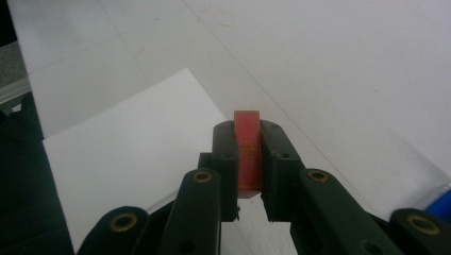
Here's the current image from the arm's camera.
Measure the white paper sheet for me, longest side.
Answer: 0.148 metres.
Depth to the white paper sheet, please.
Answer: 0.198 metres.
